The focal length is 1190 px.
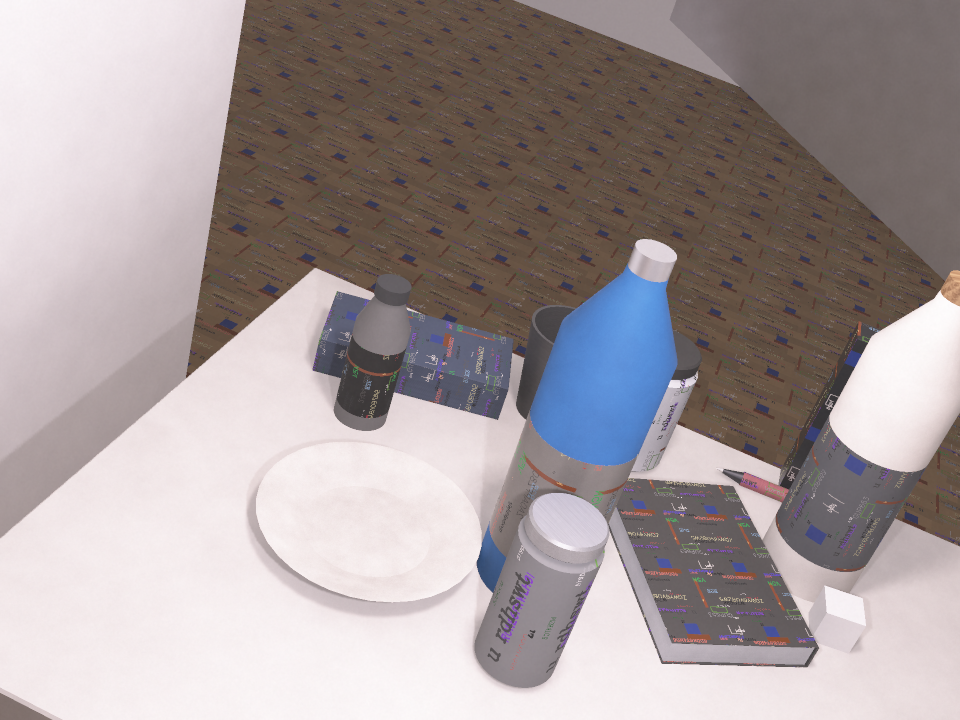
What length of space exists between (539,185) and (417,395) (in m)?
2.869

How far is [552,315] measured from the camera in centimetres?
115.4

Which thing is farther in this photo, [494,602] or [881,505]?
[881,505]

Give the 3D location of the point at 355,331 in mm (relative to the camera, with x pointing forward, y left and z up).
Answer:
(1033, 108, 25)

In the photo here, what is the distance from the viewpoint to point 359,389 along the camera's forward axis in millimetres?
1050

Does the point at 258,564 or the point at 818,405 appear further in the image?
the point at 818,405

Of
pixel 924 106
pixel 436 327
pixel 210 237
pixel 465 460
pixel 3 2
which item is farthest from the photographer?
pixel 924 106

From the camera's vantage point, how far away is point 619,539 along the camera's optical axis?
40.70 inches

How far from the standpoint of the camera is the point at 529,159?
4.079 meters

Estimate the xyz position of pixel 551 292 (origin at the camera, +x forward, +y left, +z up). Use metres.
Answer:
(3.357, -0.201, 0.190)

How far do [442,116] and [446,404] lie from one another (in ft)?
10.431

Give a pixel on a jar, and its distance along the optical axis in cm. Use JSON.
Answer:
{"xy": [541, 589], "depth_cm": 81.5}

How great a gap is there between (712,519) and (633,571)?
0.347 ft

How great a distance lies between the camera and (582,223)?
12.391ft

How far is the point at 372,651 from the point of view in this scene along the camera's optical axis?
86.8 centimetres

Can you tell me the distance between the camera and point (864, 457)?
96.4 centimetres

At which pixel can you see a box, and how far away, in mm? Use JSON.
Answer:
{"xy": [430, 359], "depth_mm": 1128}

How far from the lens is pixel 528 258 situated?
348.7 cm

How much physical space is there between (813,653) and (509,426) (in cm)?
34.5
